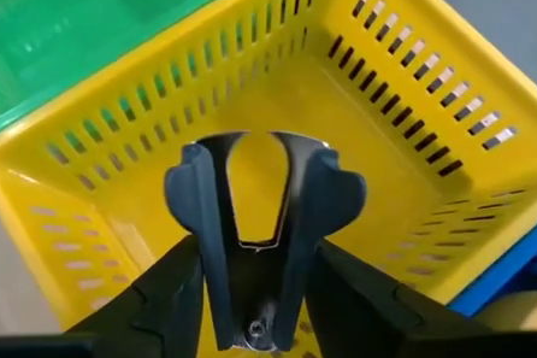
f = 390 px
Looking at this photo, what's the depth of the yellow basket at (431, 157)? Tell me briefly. Roughly 161 mm.
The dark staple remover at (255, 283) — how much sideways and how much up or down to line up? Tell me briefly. Just 2 mm to the left and 2 mm down.
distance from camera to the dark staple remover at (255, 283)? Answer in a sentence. It's 97 mm away.
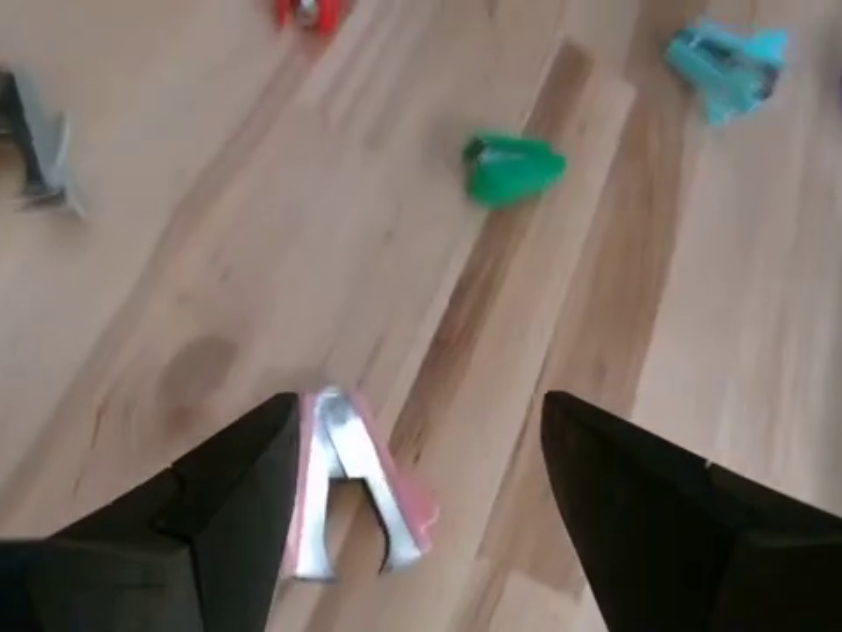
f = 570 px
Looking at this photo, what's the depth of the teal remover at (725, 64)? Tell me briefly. Roughly 277 mm.
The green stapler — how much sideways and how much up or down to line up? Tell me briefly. Just 42 mm to the right and 33 mm up.
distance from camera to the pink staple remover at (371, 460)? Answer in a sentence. It's 180 mm away.
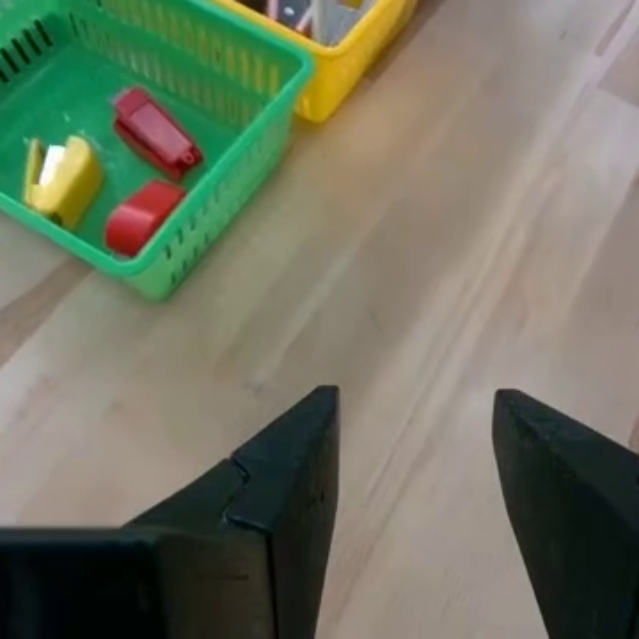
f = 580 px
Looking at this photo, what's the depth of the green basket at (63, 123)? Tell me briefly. Roughly 262 mm.
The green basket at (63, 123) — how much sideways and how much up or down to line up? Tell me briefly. Just 151 mm to the left and 53 mm up.
